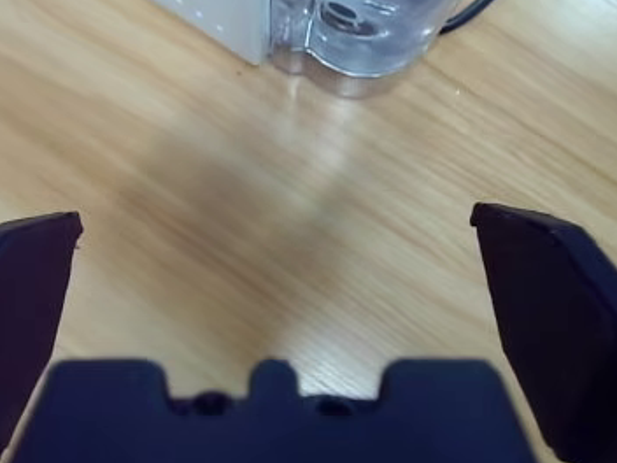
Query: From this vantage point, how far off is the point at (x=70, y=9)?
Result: 26.7 centimeters.
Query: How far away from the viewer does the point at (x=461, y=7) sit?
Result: 28.4 centimeters.
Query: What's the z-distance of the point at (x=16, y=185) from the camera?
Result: 25.3 centimeters.
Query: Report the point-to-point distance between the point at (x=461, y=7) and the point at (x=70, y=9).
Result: 20.6 centimeters.
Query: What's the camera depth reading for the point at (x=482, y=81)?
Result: 28.0 centimeters.
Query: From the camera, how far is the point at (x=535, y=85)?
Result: 28.2 centimeters.
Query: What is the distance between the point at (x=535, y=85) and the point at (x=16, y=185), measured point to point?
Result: 27.1 centimeters.
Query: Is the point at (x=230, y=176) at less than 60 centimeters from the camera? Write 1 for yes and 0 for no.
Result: 1
